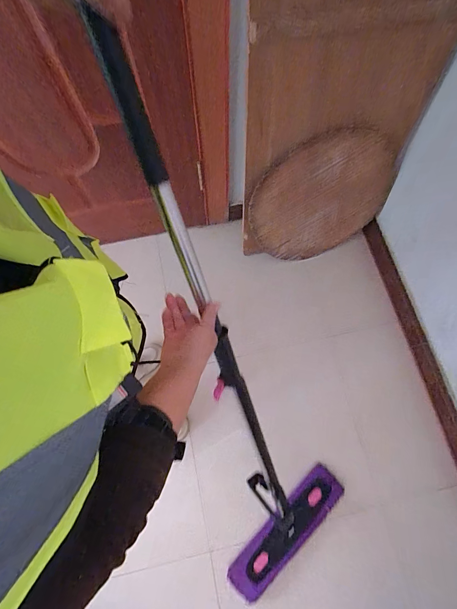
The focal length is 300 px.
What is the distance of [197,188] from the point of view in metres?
1.192

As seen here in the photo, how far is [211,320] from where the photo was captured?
45.0 cm

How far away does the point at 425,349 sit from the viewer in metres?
1.162

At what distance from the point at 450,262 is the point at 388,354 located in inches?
17.18

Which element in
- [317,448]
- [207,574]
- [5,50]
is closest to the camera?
[5,50]

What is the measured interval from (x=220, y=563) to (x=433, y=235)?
1382mm

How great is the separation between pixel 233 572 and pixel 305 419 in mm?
706

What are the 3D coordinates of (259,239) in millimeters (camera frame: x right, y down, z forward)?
(125, -266, 1221)

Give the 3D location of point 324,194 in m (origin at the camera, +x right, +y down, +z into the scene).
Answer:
(0.350, -0.401, 1.090)

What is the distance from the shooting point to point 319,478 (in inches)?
43.01

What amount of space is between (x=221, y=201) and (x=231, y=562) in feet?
4.470

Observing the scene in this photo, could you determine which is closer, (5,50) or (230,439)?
(5,50)

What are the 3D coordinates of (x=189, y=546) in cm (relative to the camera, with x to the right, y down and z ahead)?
(-12.4, 77.2, 95.5)

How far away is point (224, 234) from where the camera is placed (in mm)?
1512

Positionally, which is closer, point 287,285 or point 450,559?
point 450,559

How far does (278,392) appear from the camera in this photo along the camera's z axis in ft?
5.254

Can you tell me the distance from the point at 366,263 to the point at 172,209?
3.814ft

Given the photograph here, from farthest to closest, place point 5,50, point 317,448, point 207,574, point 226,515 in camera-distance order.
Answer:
point 317,448, point 207,574, point 226,515, point 5,50

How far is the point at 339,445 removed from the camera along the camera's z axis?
1410 mm

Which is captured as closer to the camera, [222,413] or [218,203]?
[222,413]

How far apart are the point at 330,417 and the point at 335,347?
0.341m

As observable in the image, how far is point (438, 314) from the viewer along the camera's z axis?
3.695 feet

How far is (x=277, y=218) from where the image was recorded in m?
1.154
